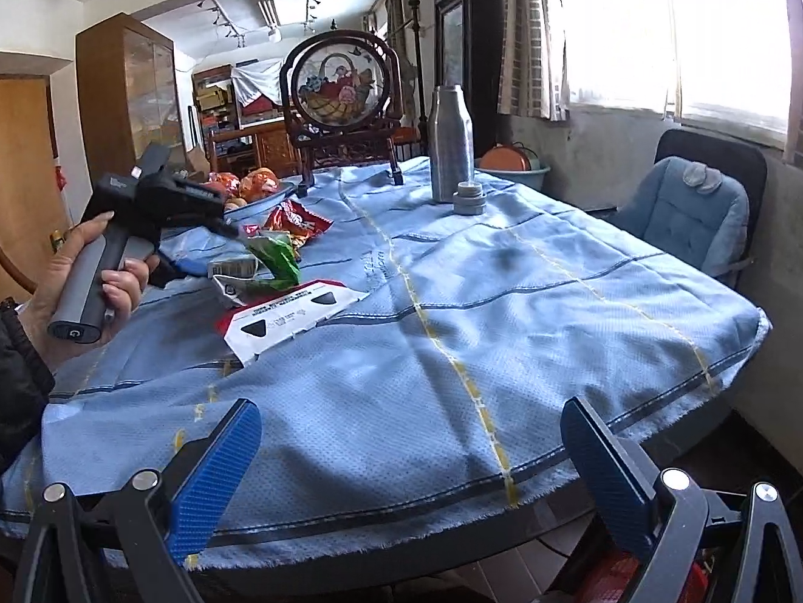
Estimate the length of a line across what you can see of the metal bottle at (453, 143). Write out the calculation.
Actual size ≈ 6.8 cm
Endpoints: (429, 145), (473, 142)
Size in pixels = √((473 - 429)² + (145 - 142)²) = 44 px
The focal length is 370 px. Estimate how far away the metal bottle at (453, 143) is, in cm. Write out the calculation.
Depth = focal length · actual size / size in pixels = 370 · 6.8 / 44 = 57.2 cm
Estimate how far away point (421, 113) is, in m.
2.547
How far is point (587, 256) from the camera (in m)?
0.356
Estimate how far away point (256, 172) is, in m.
0.711
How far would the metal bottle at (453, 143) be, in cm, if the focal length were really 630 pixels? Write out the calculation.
Depth = focal length · actual size / size in pixels = 630 · 6.8 / 44 = 97.4 cm
